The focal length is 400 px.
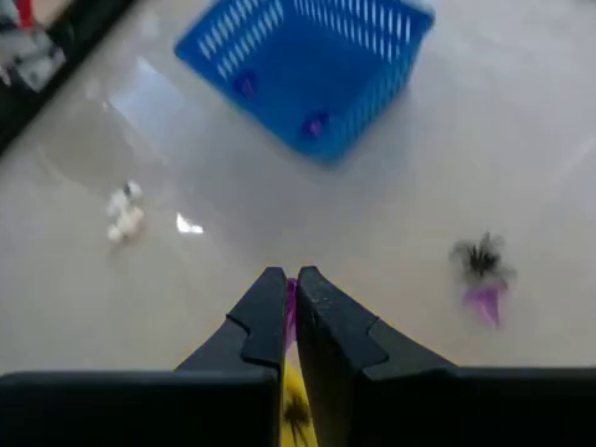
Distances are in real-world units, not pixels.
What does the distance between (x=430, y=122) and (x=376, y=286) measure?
11.8 cm

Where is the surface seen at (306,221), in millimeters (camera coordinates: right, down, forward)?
(5, -1, 287)

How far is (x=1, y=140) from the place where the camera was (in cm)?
40.2

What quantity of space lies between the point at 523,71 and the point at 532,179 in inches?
3.01

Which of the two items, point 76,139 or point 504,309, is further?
point 76,139

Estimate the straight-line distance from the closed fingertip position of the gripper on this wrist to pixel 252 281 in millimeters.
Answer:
180

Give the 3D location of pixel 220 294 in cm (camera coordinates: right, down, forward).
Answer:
(-5.6, 5.2, 28.9)

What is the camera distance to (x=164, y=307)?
0.980 ft

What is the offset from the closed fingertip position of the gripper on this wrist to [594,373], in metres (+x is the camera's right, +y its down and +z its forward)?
(0.028, -0.004, -0.069)

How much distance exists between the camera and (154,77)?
0.376 metres

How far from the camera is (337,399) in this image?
0.071 meters

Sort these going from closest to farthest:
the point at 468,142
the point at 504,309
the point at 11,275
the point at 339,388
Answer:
the point at 339,388 → the point at 504,309 → the point at 468,142 → the point at 11,275

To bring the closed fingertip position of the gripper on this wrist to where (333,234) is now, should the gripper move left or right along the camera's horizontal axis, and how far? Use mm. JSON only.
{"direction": "right", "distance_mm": 23}

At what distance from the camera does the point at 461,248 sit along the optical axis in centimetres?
25.3

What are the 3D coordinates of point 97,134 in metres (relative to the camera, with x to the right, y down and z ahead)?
(-0.196, -0.087, 0.376)

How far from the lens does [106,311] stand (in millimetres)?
313

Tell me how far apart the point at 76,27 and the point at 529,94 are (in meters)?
0.432

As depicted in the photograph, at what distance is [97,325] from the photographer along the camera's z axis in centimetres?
31.0

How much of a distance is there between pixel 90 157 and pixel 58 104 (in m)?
0.092

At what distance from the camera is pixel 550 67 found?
27.2 cm

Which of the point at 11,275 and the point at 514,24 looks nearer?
the point at 514,24

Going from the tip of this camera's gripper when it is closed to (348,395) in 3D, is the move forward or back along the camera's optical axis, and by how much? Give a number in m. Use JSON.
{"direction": "back", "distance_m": 0.044}

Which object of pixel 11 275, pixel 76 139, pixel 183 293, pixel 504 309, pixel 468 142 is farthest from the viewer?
pixel 76 139

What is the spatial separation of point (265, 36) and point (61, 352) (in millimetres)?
313

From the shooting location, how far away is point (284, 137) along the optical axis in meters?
0.248

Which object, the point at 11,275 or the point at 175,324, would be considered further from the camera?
the point at 11,275

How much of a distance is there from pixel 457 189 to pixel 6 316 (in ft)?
1.271
